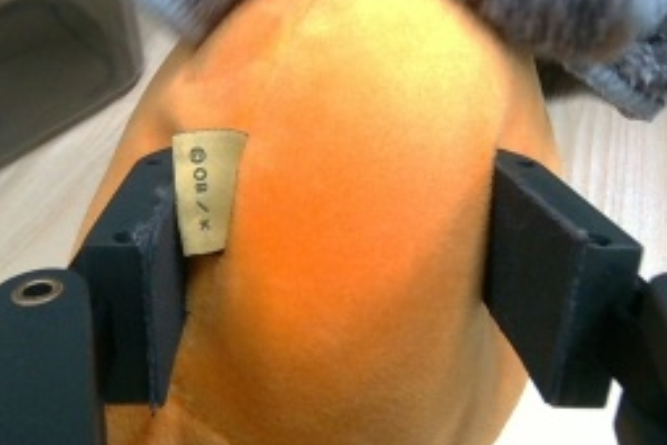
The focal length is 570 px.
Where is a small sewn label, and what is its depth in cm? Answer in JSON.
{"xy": [207, 189], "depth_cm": 8.8}
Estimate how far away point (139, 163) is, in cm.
9.3
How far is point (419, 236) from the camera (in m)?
0.084
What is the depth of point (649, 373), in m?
0.065
